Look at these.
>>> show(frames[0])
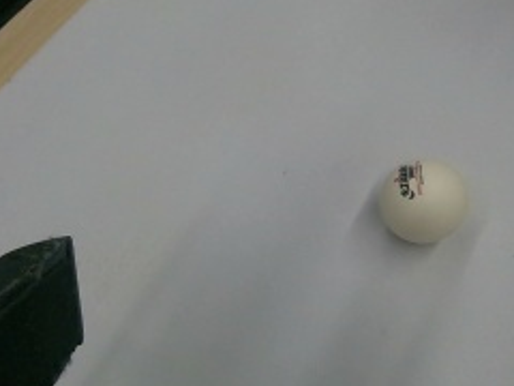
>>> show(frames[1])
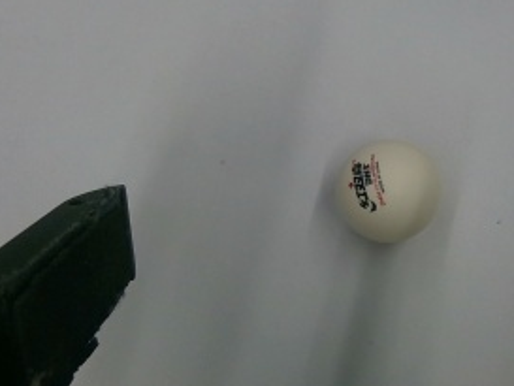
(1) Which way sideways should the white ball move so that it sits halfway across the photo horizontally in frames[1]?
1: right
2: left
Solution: 2: left
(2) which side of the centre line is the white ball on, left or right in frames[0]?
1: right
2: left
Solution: 1: right
